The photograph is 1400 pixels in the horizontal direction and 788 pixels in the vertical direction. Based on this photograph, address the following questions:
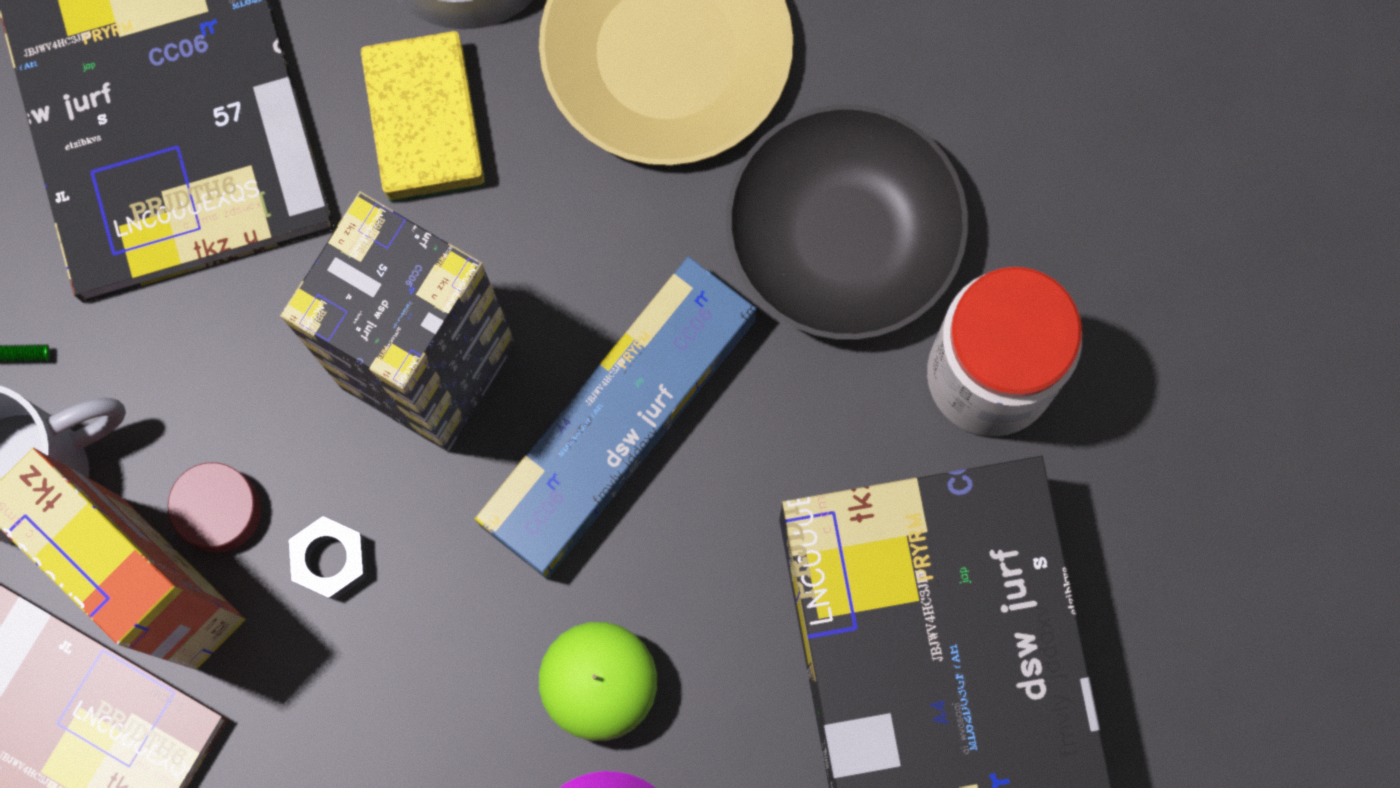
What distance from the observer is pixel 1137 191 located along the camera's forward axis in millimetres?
1408

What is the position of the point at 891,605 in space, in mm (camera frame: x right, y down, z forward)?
(101, 111, 1291)

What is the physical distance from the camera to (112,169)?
1.392 meters

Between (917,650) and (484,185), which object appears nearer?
(917,650)

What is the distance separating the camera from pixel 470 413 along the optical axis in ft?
4.539

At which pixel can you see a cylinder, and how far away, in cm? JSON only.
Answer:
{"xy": [214, 507], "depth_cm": 135.5}

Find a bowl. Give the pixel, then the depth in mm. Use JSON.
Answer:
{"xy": [846, 221], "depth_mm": 1402}

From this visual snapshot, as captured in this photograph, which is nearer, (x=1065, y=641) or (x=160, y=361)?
(x=1065, y=641)

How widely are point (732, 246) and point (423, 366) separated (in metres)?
0.237

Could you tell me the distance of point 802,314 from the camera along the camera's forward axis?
1378 mm

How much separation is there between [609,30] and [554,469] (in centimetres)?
26.5

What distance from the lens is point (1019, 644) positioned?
4.221ft

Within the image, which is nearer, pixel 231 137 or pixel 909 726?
pixel 909 726

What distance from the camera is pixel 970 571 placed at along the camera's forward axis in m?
1.293

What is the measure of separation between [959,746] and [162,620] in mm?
412

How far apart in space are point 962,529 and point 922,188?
0.213 m

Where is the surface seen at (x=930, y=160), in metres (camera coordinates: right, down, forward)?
(0.130, -0.132, 1.386)

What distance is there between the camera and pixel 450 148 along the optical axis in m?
1.388

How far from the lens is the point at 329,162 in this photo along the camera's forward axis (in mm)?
1415
